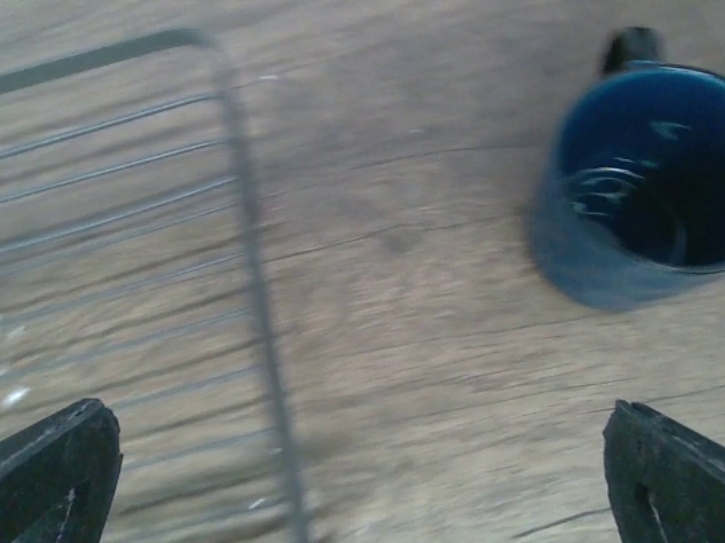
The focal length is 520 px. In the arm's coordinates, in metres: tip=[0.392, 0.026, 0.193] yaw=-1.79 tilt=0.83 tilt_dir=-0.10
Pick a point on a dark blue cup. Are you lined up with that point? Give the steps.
Dark blue cup: pixel (660, 198)
Going straight down, the gripper lands at: (404, 447)
Gap right in the picture: about 0.136 m
Gap up in the picture: about 0.121 m
Picture right, in the arm's axes = (cos(yaw), sin(yaw)) = (cos(-1.79), sin(-1.79)) = (-0.217, -0.976)
Picture up, in the arm's axes = (-sin(yaw), cos(yaw)) = (0.976, -0.217)
Move = gap right * picture right + gap up * picture up = 0.136 * (-0.217, -0.976) + 0.121 * (0.976, -0.217) = (0.089, -0.159) m
Target = tip + move = (0.392, 0.026) + (0.089, -0.159) = (0.481, -0.133) m
Length of the move = sqrt(0.089^2 + (-0.159)^2) = 0.182 m
Lined up (within 0.02 m)? 0.182 >= 0.02, so no
